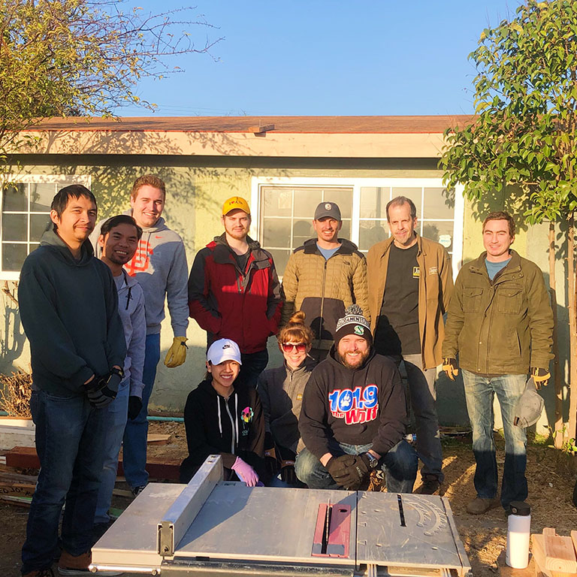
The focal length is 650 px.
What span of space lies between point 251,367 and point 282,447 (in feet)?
2.24

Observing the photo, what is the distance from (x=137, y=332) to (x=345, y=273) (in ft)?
5.55

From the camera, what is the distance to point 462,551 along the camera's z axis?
6.68ft

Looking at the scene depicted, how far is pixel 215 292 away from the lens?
16.4 feet

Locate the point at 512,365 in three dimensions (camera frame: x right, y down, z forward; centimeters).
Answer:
(164, 57, 476)

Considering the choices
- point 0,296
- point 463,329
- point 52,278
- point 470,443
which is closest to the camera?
point 52,278

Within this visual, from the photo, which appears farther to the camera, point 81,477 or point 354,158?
point 354,158

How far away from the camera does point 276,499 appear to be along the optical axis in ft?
7.98

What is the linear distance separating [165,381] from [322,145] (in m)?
3.19

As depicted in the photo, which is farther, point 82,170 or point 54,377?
point 82,170

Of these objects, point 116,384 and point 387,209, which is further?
point 387,209

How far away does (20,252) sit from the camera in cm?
780

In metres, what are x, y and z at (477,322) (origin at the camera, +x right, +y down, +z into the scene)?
(1.43, 0.26, 4.89)

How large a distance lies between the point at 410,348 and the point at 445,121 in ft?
14.2

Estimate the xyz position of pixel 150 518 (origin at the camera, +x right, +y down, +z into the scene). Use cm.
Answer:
(-48, 80, 227)

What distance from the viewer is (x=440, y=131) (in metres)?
6.55

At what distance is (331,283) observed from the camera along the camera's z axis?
505 centimetres

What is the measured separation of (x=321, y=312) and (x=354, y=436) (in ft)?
3.68

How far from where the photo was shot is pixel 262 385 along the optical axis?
4805 mm

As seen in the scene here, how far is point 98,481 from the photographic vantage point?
12.3ft

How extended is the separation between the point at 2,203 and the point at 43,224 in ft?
1.92

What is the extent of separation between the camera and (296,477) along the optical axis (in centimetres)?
443

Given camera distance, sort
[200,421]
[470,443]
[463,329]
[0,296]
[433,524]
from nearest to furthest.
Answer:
[433,524]
[200,421]
[463,329]
[470,443]
[0,296]
